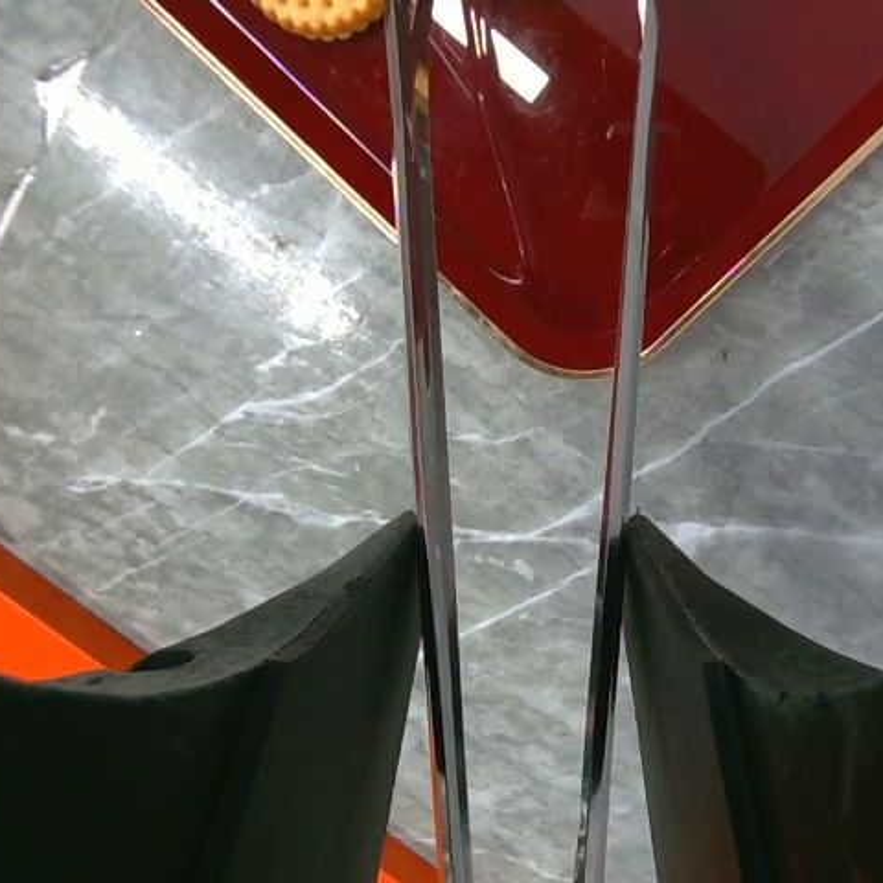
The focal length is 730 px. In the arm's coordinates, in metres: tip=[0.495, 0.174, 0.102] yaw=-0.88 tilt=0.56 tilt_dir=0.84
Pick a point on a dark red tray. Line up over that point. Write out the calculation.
Dark red tray: at (780, 92)
Going straight down, the gripper lands at: (558, 413)
Offset right in the picture ~ 0.058 m
Offset up in the picture ~ 0.091 m
Picture right, in the arm's axes = (cos(yaw), sin(yaw)) = (cos(-0.88), sin(-0.88)) = (0.637, -0.771)
Picture up, in the arm's axes = (-sin(yaw), cos(yaw)) = (0.771, 0.637)
Move = offset right * picture right + offset up * picture up = 0.058 * (0.637, -0.771) + 0.091 * (0.771, 0.637) = (0.107, 0.013) m
Target = tip + move = (0.495, 0.174) + (0.107, 0.013) = (0.602, 0.187) m
Distance to move = sqrt(0.107**2 + 0.013**2) = 0.108 m
Already lined up (within 0.02 m)? 0.108 >= 0.02, so no
